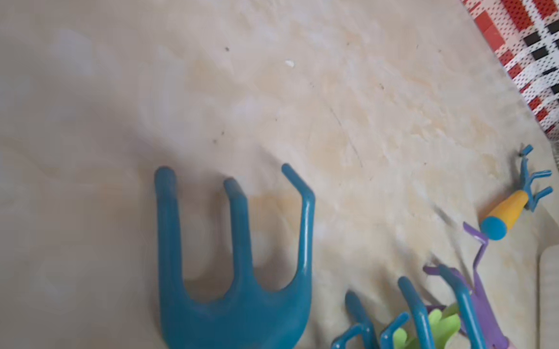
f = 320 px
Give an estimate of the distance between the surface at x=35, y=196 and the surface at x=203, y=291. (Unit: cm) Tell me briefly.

About 7.5 cm apart.

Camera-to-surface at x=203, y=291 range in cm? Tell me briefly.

I'd say 15.7 cm.

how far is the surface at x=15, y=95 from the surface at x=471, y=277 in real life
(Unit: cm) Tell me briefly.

Roughly 34.6 cm in a straight line.

